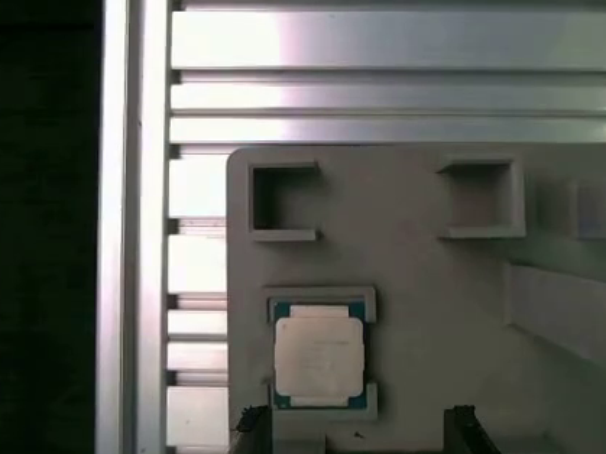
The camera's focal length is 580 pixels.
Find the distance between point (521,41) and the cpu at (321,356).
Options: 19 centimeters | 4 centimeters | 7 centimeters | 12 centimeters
19 centimeters
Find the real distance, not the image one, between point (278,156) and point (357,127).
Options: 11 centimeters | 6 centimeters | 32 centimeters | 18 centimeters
6 centimeters
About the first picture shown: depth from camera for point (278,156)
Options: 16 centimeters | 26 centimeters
26 centimeters
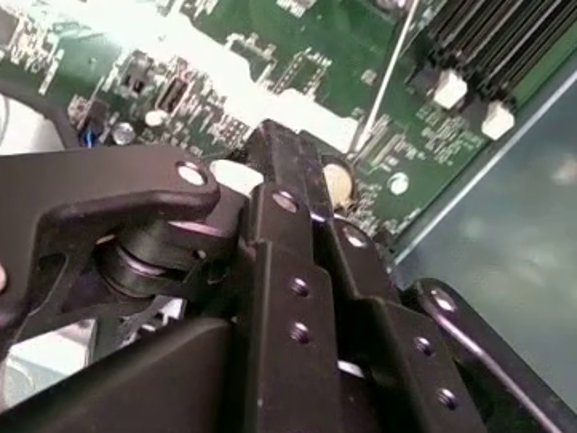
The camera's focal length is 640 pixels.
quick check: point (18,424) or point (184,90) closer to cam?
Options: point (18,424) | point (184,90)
point (18,424)
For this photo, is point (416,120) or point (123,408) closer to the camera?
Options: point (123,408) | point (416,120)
point (123,408)
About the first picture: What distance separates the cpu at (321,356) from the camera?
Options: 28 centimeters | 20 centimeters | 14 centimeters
28 centimeters
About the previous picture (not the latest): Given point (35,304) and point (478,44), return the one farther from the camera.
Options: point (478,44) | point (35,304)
point (35,304)
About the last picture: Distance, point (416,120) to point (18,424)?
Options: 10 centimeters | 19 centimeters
19 centimeters
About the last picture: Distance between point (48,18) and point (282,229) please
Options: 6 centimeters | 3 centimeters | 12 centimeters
12 centimeters
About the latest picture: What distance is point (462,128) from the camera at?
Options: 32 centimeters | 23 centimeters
23 centimeters
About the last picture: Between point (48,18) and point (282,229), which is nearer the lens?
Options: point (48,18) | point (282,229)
point (282,229)
